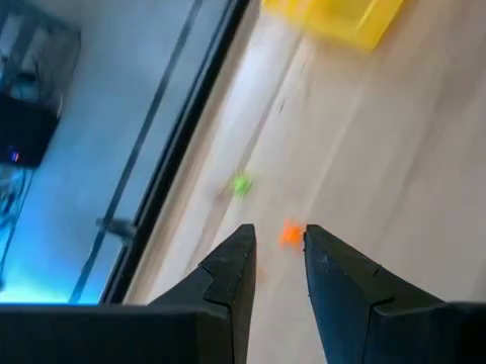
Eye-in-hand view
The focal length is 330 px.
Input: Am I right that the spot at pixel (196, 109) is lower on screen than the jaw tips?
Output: No.
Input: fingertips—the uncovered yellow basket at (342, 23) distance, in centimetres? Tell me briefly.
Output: 21.7 cm in a straight line.
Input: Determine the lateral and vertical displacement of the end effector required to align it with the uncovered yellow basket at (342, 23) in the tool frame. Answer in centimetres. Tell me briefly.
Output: Go 6.0 cm to the right and 8.7 cm up.
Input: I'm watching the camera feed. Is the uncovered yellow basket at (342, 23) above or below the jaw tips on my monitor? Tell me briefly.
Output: The uncovered yellow basket at (342, 23) appears above the jaw tips in the camera image.
